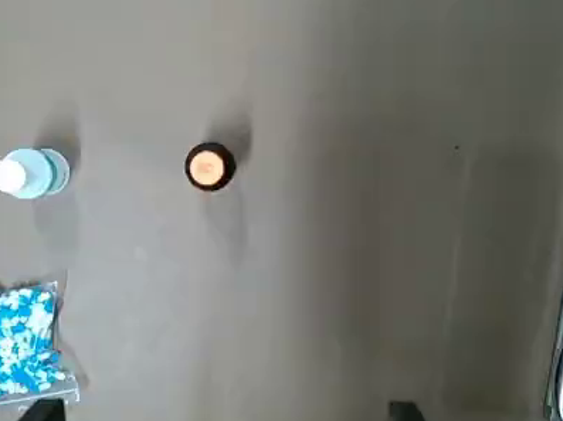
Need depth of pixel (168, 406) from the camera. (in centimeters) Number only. 58.9
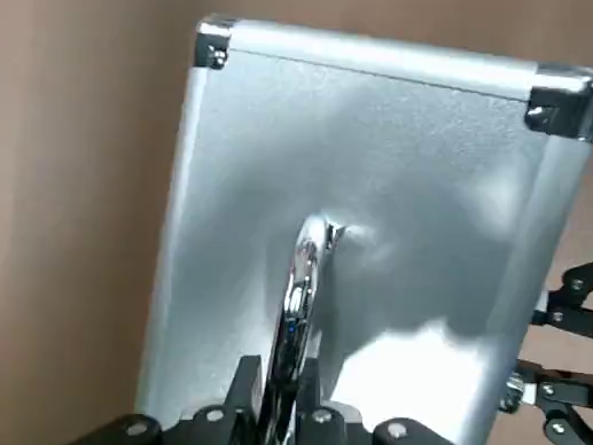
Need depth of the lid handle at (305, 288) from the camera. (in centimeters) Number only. 13.7
